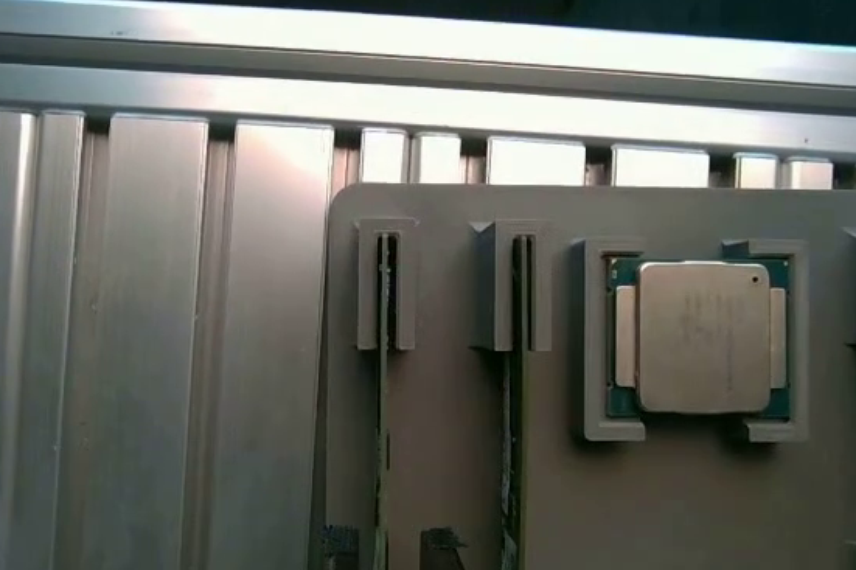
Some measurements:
> 2 cm: is the square silver processor wider than that?
Yes.
